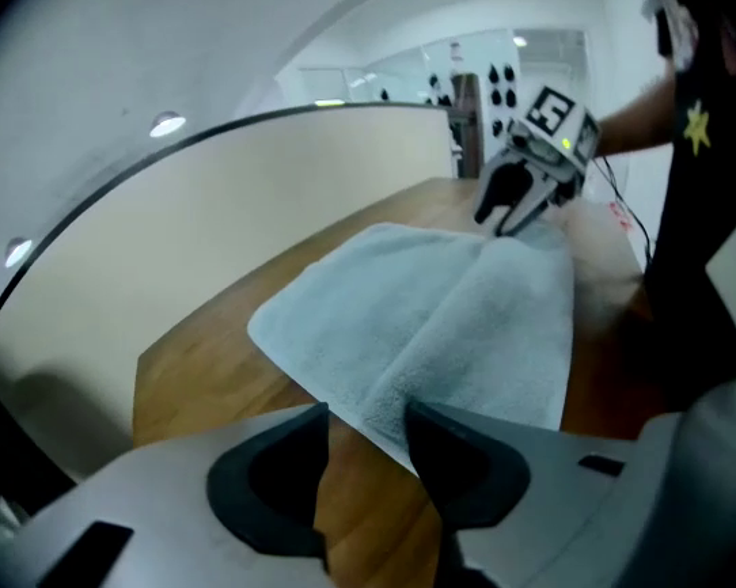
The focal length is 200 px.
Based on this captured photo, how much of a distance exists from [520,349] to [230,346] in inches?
11.89

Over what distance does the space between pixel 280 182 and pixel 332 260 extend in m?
0.211

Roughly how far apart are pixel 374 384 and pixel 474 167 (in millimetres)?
1554

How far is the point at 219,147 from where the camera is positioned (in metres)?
0.267

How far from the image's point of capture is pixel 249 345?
22.1 centimetres

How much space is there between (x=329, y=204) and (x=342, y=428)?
46.0 centimetres

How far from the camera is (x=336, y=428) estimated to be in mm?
136

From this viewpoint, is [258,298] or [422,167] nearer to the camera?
[258,298]

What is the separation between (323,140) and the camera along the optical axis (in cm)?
39.8

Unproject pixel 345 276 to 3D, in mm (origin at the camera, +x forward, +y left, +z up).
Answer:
(282, 31, 25)

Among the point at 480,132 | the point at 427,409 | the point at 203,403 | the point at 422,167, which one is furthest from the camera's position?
the point at 480,132

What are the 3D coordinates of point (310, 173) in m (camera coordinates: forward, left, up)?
(0.405, 0.124, 0.264)

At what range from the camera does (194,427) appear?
0.474 ft

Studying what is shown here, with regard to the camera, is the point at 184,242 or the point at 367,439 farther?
the point at 184,242

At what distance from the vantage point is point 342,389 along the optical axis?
0.159 meters

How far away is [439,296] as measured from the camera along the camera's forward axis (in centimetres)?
21.4

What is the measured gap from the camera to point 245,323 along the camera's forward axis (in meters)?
0.256

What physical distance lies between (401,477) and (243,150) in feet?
1.617

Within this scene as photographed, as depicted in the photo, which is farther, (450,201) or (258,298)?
(450,201)

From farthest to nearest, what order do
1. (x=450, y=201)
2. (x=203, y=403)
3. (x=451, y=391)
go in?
(x=450, y=201) → (x=203, y=403) → (x=451, y=391)

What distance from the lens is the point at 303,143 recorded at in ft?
1.214

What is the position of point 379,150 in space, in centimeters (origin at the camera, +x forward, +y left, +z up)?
(51.2, -3.3, 40.2)

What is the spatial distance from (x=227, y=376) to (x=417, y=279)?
9.75 inches
